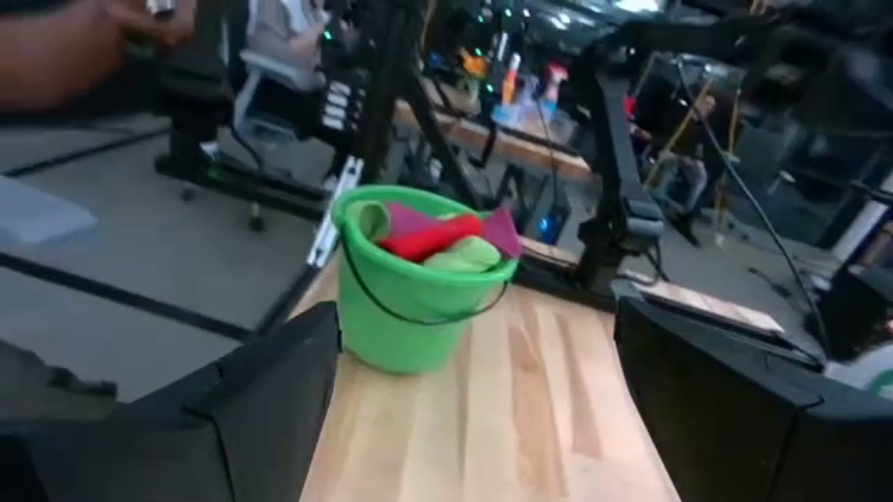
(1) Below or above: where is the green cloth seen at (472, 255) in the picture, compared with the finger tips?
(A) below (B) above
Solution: B
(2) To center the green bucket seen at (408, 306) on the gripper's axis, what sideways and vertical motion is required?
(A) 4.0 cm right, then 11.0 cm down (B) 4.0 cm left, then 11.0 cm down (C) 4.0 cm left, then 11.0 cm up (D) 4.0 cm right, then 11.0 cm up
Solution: B
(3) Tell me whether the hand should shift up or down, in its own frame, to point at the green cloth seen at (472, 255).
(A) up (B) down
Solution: B
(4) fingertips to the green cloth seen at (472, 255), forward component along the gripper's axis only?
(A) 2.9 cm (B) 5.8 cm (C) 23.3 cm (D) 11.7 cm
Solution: C
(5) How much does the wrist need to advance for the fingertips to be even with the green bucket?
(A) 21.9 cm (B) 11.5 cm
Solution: A
